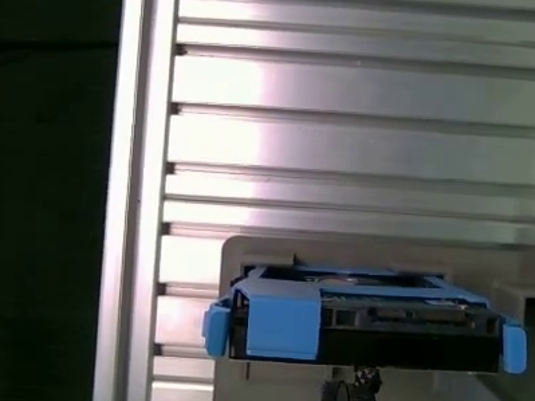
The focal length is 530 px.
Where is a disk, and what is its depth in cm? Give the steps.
Pixel: (362, 317)
Endpoints: (209, 309), (526, 327)
Size in the image = sqrt((526 - 209)**2 + (327 - 309)**2) = 318 px
True size ~ 11.2 cm
Distance from the camera = focal length * true size / size in the image = 530 * 11.2 / 318 = 18.7 cm
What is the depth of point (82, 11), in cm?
111.0
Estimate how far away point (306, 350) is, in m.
0.190
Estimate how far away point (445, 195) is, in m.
0.350
